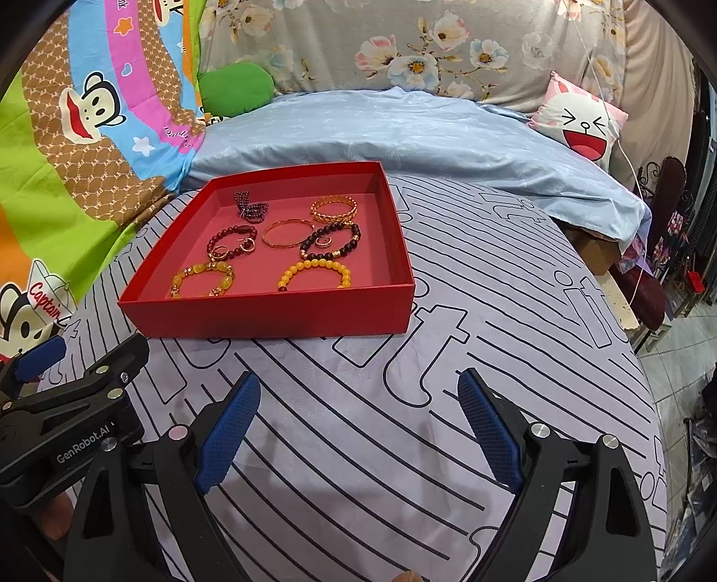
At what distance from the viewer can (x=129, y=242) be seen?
12.82 inches

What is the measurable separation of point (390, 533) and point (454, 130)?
0.737 m

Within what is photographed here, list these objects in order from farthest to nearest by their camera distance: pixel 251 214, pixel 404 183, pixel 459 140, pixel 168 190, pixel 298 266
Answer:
pixel 459 140 > pixel 168 190 > pixel 404 183 > pixel 251 214 > pixel 298 266

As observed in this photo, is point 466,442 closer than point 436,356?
Yes

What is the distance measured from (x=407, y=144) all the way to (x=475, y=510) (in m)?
0.531

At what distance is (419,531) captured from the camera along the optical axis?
114mm

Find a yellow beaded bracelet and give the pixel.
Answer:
(204, 279)

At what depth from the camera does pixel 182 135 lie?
0.495 metres

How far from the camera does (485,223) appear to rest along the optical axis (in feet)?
1.032

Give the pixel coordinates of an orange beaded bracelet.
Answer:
(313, 274)

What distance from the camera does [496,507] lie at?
117 millimetres

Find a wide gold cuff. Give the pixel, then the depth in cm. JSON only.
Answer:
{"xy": [335, 209], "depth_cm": 33.4}

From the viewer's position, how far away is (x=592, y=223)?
42.6 centimetres

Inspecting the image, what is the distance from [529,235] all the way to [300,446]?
342 millimetres

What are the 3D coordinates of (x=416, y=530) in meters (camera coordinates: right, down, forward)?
(0.032, 0.130, 0.115)

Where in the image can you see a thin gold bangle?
(287, 233)

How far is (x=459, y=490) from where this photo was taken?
0.424 ft

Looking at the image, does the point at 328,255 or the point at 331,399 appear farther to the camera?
the point at 328,255

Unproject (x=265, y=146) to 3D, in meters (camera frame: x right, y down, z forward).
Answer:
(-0.184, -0.302, 0.458)

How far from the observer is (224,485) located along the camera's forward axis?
0.131 meters

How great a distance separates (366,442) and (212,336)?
0.470 ft

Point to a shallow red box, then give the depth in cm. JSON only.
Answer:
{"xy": [268, 320], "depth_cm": 18.6}
